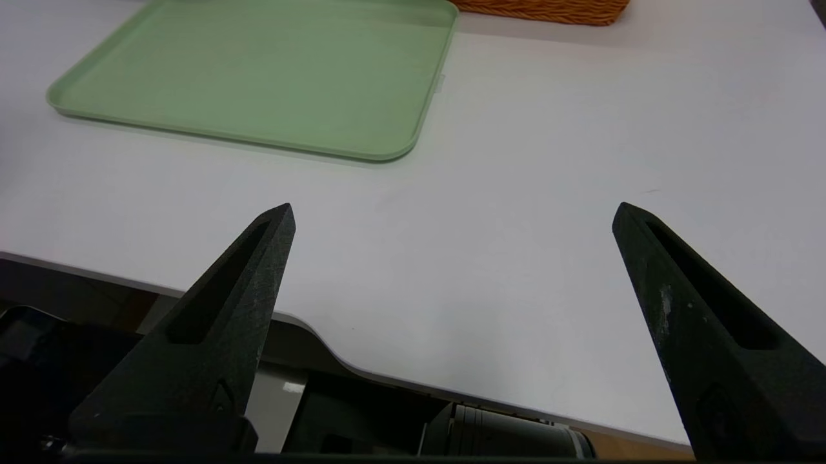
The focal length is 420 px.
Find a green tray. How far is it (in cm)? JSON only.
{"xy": [305, 75], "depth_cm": 43.3}
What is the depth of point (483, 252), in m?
0.30
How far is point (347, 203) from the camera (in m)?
0.33
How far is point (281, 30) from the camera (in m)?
0.48
